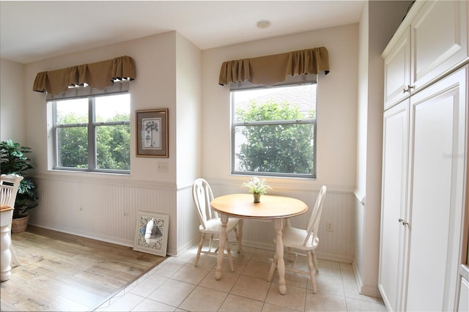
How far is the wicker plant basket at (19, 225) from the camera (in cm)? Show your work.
Endpoints: (28, 215), (12, 232)
Actual size ≈ 35.2 cm
Size in pixels = √((28 - 12)² + (232 - 215)²) = 23 px
Focal length ≈ 220 px
Depth = focal length × actual size / size in pixels = 220 × 35.2 / 23 = 336.7 cm
